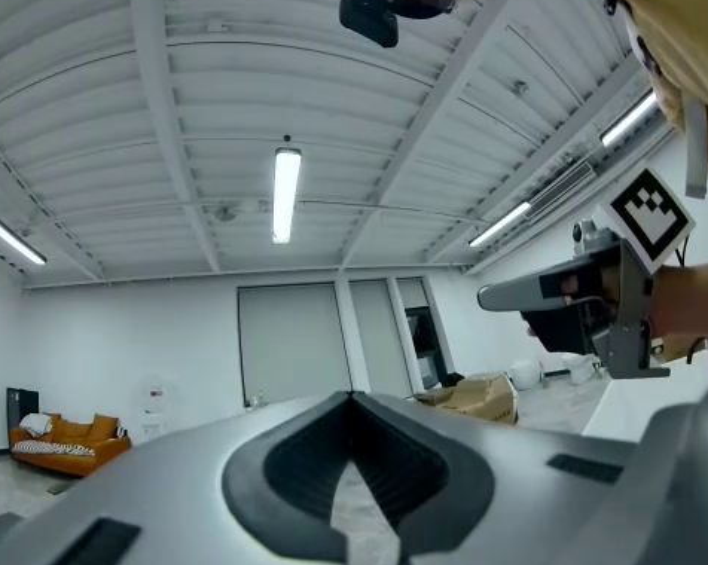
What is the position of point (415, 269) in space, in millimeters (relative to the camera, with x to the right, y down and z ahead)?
(1214, -249, 4332)

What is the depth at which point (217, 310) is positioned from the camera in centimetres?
286.4

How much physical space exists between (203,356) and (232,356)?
40.5 cm

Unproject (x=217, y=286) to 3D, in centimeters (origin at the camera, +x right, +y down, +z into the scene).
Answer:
(-200.1, 5.2, 298.8)

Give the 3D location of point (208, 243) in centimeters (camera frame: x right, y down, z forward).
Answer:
(-167.2, -46.2, 229.7)

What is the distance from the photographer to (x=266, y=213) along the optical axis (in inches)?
91.76

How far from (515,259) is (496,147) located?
2671 mm

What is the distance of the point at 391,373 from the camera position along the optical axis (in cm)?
343.4

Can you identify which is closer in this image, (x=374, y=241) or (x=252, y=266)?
(x=252, y=266)

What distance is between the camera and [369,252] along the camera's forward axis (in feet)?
12.04

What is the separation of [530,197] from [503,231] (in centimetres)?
89.6

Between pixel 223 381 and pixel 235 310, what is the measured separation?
39.34 inches

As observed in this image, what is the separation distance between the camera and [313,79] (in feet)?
3.90

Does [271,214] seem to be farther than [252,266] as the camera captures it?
No

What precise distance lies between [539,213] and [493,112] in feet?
7.06

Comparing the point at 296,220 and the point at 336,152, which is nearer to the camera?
the point at 336,152

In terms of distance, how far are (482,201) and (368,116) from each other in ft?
7.12

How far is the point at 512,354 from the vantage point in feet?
12.89

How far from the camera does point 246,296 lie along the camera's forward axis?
3.15 meters

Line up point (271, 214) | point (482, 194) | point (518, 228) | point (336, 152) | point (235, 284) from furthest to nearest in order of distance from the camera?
1. point (518, 228)
2. point (235, 284)
3. point (482, 194)
4. point (271, 214)
5. point (336, 152)

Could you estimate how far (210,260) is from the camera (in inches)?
101.01

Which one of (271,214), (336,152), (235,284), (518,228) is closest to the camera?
(336,152)

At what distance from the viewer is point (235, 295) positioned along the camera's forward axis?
9.964ft
